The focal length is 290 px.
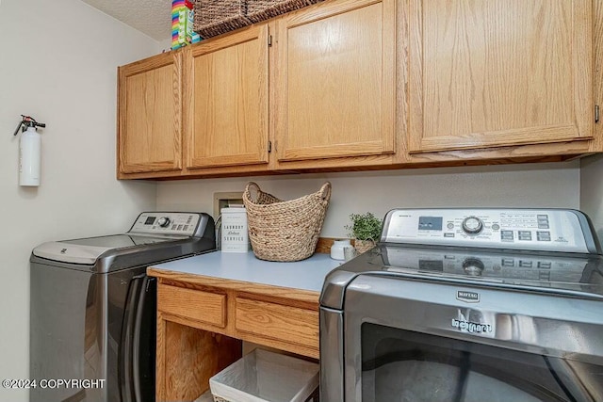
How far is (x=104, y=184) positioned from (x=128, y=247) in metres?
0.72

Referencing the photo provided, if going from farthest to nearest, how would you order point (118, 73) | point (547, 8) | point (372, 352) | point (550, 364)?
point (118, 73) → point (547, 8) → point (372, 352) → point (550, 364)

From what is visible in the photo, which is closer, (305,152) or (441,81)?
(441,81)

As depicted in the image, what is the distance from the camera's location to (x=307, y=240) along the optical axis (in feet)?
4.34

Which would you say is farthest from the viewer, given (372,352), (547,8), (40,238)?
(40,238)

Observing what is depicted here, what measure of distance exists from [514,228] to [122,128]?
6.75 ft

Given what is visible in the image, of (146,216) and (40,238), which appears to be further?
(146,216)

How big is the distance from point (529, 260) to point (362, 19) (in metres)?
1.02

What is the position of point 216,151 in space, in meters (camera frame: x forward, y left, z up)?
(1.45, 0.42, 0.25)

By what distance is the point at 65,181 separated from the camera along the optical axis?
1.55 m

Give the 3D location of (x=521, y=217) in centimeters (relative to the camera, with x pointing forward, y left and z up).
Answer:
(101, -76, -6)

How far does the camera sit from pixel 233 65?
4.58 feet

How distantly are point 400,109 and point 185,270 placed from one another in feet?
3.36

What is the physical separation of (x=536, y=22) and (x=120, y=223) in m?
2.21

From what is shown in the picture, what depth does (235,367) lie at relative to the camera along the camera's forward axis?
130 cm

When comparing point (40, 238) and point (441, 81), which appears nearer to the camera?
point (441, 81)

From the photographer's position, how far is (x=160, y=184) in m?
2.10

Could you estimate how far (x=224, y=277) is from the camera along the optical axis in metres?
1.04

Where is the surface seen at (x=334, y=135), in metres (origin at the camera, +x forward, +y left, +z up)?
(1.19, -0.14, 0.27)

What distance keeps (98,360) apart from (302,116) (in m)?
1.28

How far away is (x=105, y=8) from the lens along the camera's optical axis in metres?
1.67

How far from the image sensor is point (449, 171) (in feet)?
4.26

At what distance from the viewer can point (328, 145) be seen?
1197 millimetres
